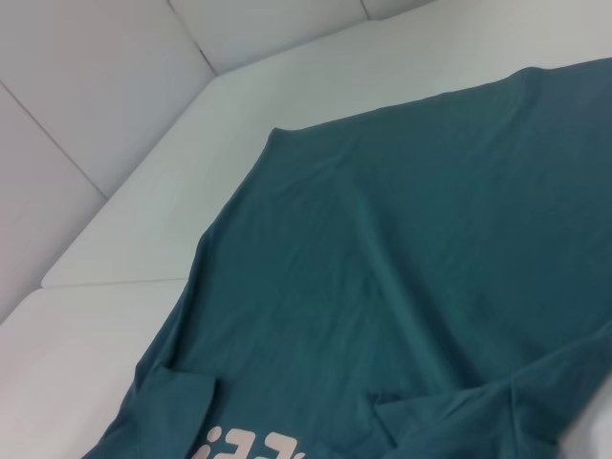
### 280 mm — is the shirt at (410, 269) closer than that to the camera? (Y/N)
N

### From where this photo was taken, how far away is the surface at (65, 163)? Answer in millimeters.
About 1001 mm

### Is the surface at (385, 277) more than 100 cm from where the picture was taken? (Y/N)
N

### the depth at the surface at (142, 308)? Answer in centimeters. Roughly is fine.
About 70 cm

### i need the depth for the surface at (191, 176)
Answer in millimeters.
About 925 mm

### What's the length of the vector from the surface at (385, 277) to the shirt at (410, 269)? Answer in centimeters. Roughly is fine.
About 2 cm

